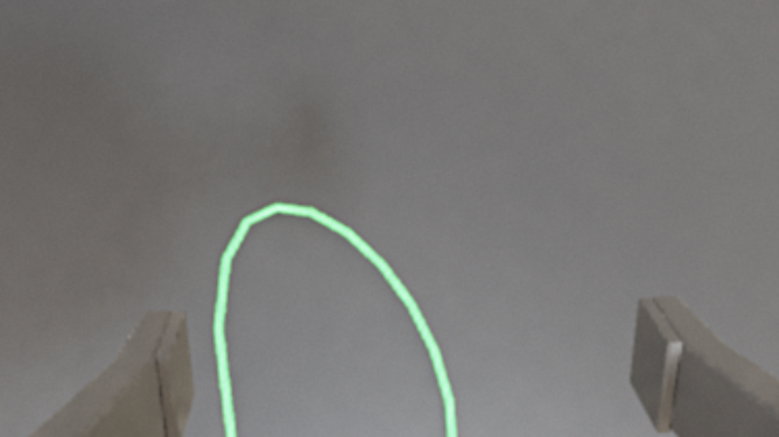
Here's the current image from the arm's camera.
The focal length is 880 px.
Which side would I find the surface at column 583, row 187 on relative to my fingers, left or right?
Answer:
right
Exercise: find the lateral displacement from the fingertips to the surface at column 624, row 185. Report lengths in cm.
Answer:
right by 10.6 centimeters
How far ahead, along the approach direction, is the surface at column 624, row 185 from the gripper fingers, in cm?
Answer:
21.0 centimeters
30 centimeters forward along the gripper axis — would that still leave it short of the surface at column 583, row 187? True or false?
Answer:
false
